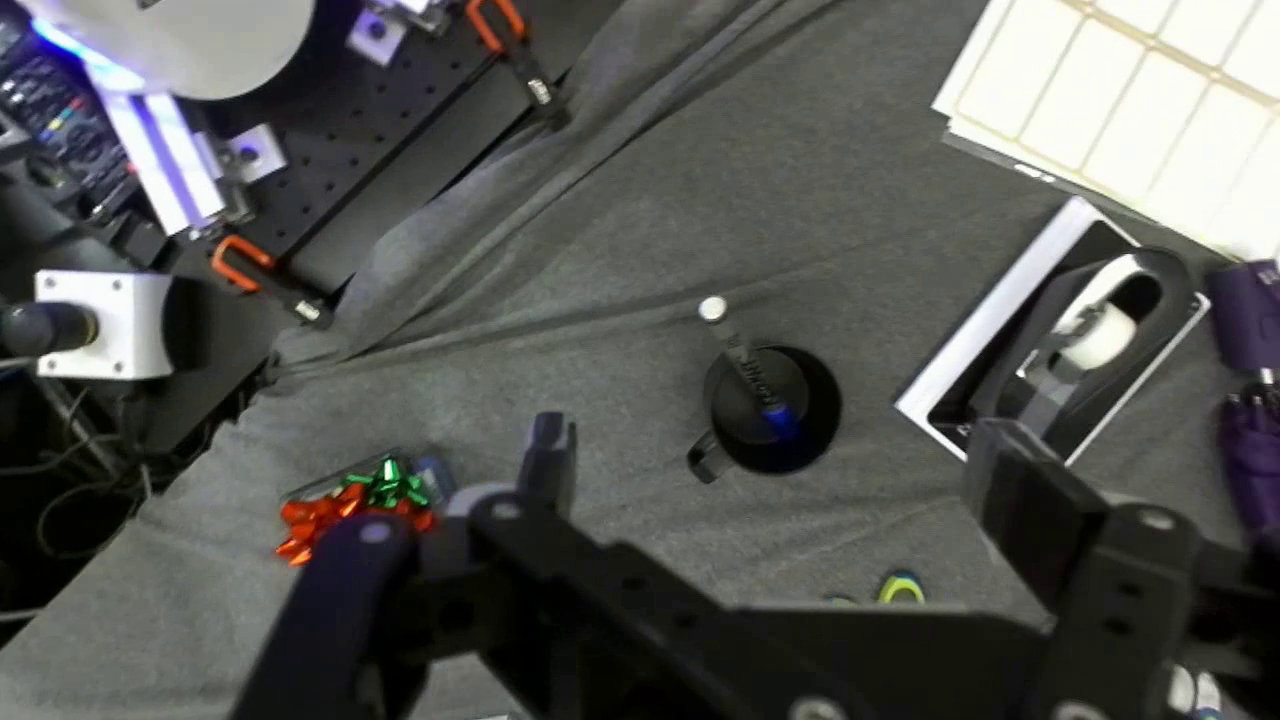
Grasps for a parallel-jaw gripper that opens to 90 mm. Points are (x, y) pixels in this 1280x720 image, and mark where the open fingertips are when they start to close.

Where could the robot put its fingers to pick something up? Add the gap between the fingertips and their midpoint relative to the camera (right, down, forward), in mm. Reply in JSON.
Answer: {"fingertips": [[515, 100], [558, 68]], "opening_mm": 39, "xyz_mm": [-77, -205, 537]}

